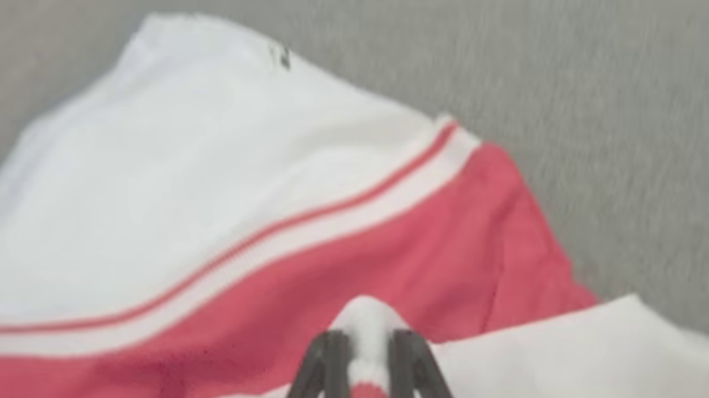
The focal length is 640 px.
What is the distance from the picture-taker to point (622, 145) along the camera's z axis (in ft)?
0.71

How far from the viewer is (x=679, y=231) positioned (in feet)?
0.64

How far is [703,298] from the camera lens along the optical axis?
0.18 metres

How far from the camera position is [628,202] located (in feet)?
0.66

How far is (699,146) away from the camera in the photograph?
21.7 centimetres
